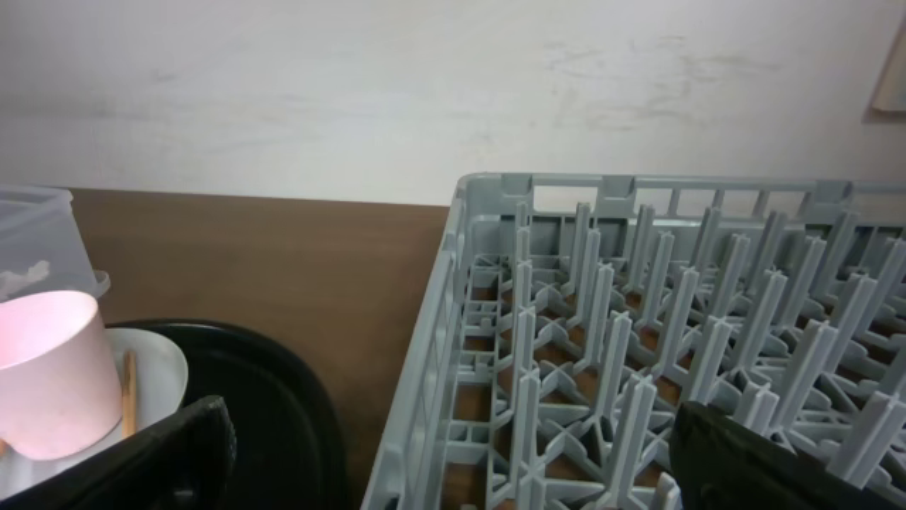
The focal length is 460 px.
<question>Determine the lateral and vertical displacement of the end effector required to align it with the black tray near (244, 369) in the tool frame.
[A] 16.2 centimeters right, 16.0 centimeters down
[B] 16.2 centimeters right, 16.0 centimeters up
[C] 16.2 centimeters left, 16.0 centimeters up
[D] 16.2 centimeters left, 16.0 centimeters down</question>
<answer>D</answer>
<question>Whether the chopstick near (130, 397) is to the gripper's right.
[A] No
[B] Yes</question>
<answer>A</answer>
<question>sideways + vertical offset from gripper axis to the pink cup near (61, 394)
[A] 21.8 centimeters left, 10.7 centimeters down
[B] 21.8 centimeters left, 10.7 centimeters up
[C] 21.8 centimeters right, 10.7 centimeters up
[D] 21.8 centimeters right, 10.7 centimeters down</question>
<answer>A</answer>
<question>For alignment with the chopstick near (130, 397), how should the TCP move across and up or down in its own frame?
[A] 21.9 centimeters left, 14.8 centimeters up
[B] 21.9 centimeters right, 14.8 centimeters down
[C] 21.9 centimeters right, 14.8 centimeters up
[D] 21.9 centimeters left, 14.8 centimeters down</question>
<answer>D</answer>
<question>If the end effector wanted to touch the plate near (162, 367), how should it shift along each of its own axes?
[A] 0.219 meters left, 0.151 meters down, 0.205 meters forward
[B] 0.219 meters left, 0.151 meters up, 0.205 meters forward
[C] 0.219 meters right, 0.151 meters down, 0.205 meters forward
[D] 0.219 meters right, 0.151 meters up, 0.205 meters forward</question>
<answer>A</answer>
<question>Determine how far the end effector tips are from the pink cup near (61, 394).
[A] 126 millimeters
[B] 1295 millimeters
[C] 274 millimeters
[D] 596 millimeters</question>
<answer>C</answer>
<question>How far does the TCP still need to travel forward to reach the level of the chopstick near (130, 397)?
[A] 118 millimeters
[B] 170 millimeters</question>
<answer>B</answer>
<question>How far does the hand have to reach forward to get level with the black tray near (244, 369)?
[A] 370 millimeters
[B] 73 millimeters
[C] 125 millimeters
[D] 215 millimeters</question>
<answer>D</answer>
